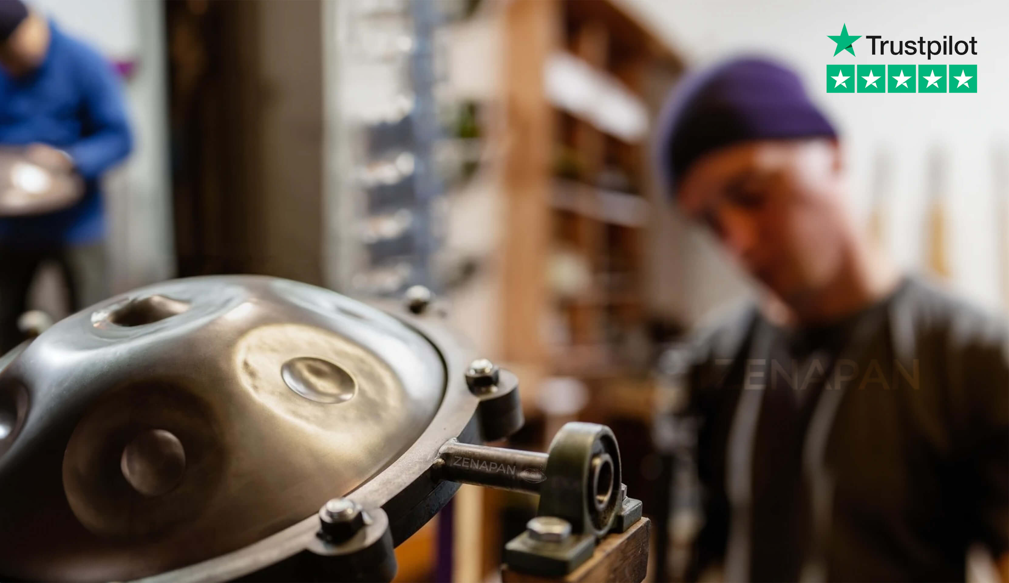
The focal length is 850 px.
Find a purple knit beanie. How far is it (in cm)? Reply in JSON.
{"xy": [732, 113], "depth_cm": 123.5}
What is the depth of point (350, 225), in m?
1.451
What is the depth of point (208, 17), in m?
1.284
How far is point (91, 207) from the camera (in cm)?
96.6
